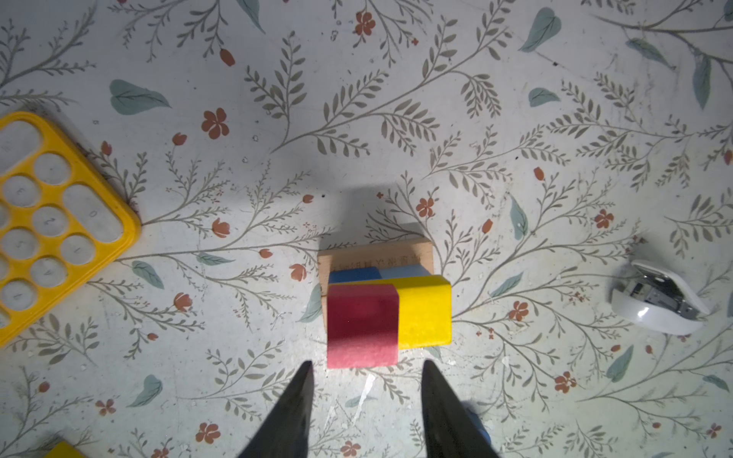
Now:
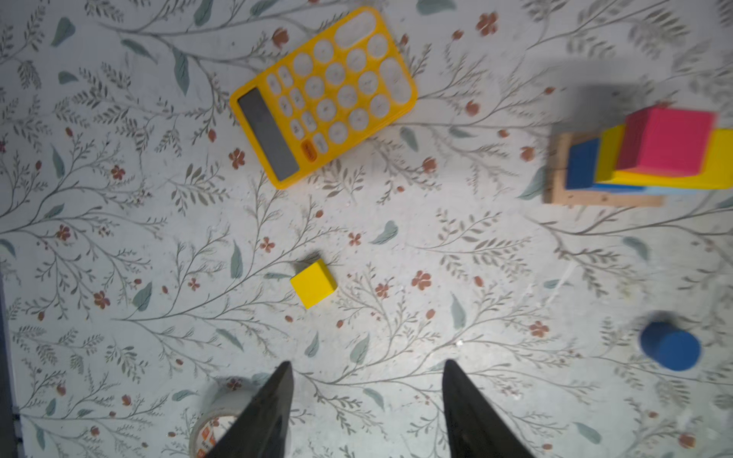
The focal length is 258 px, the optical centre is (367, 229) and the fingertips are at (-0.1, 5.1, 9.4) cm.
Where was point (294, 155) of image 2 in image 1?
out of view
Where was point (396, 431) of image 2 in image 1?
out of view
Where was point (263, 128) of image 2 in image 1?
out of view
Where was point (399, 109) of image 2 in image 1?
[111, 248]
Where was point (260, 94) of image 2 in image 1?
out of view
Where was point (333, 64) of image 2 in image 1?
out of view
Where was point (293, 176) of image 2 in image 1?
out of view
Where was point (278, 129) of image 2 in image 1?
out of view
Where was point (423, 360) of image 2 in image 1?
out of view
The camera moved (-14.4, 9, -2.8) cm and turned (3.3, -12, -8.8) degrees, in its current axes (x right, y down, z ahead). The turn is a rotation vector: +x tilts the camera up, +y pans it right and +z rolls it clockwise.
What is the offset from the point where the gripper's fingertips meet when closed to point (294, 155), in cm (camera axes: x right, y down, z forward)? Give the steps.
In image 1: out of view, so can't triangulate
Depth by eye ≈ 21.5 cm
Right of the camera ≈ -6.0 cm
Down from the camera ≈ -5.7 cm
Offset = (right, down, depth) - fingertips = (-6.0, -5.7, 21.5) - (-0.1, 5.1, 9.4) = (-5.9, -10.8, 12.1) cm
Between the fingers? no
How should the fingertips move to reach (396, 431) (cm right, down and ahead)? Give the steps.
In image 1: out of view, so can't triangulate
Depth by eye ≈ 24.3 cm
Right of the camera ≈ 2.8 cm
Down from the camera ≈ 17.9 cm
Offset = (right, down, depth) - fingertips = (2.8, 17.9, 24.3) - (-0.1, 5.1, 9.4) = (2.9, 12.8, 14.9) cm
Between the fingers? no
